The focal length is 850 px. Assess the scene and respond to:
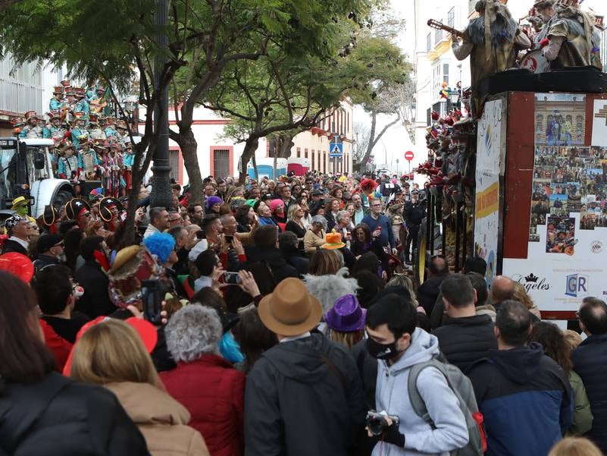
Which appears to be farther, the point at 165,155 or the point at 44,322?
the point at 165,155

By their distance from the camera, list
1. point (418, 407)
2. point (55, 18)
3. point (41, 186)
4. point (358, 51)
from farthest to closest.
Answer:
1. point (358, 51)
2. point (41, 186)
3. point (55, 18)
4. point (418, 407)

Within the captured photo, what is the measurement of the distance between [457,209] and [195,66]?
5.85m

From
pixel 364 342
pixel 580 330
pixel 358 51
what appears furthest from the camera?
pixel 358 51

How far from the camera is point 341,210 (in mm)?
15108

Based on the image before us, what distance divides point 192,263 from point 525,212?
304cm

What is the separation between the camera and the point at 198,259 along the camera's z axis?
6.83 m

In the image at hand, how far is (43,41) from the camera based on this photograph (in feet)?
33.6

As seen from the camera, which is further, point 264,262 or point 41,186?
point 41,186

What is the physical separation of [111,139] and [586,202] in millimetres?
17631

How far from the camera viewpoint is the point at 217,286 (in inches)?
269

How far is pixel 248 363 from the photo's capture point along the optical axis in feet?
14.5

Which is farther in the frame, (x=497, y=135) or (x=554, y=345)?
(x=497, y=135)

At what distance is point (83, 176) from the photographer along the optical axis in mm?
21954

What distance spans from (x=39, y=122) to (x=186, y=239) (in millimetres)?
14651

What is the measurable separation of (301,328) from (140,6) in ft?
17.5

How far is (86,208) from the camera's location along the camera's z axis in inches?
526

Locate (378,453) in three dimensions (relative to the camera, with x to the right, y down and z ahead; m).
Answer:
(0.35, 1.05, 3.97)

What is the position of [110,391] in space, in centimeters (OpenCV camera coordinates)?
(-55, 46, 246)

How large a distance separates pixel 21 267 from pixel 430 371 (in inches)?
136

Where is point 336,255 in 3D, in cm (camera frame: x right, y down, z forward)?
(27, 23, 708)

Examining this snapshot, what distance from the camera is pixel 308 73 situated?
69.2 feet

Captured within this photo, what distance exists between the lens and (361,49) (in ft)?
77.5
